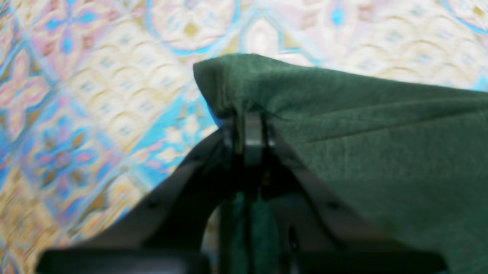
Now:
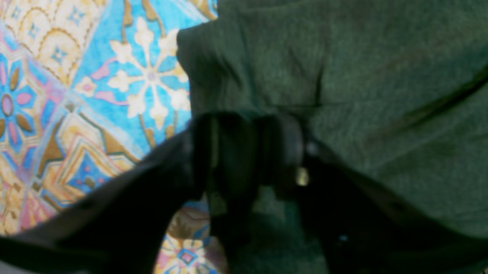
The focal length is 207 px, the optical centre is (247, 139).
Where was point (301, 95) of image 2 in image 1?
hidden
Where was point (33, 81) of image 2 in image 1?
[99, 145]
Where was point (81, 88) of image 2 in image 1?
[137, 156]
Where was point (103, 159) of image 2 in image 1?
hidden
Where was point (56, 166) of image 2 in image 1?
[97, 215]
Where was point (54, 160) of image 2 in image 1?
[97, 210]
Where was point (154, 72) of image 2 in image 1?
hidden
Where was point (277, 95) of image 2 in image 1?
hidden
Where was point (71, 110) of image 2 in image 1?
[125, 171]
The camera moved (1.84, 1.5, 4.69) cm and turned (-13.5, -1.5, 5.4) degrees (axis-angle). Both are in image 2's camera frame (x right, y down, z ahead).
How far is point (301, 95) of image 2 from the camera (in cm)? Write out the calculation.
Match in image 1: hidden, so can't triangulate
Estimated depth ≈ 10.4 cm
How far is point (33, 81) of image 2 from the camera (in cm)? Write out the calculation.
Match in image 1: (99, 145)
Lens distortion: small
Corrected for the turn = (99, 145) rotated by (13.5, 1.5, -5.4) degrees = (104, 110)
Shift in x = 104 − 33 = 71 px
Pixels from centre = 104 − 247 = -143 px
Depth = (focal length × move right − pixels from centre × move ahead) / shift = (207 × 1.84 − (-143) × 4.69) / 71 = (380.88 − (-670.67)) / 71 = 1051.55 / 71 = 14.8 cm
